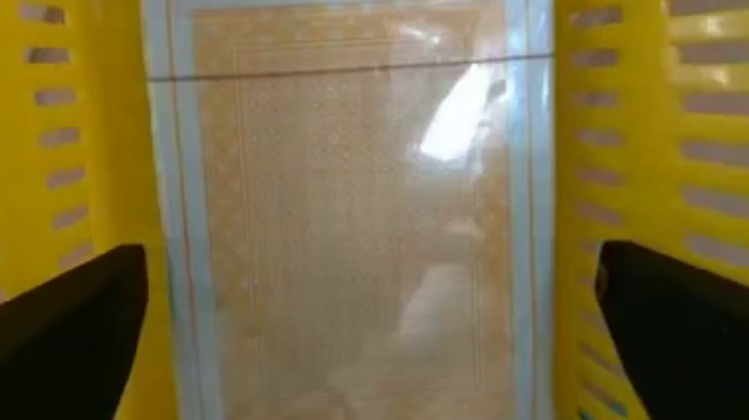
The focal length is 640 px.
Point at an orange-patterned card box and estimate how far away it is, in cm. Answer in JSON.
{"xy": [351, 240], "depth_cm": 10.5}
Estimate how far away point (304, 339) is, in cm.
10.7
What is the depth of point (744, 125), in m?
0.084
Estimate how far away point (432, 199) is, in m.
0.103
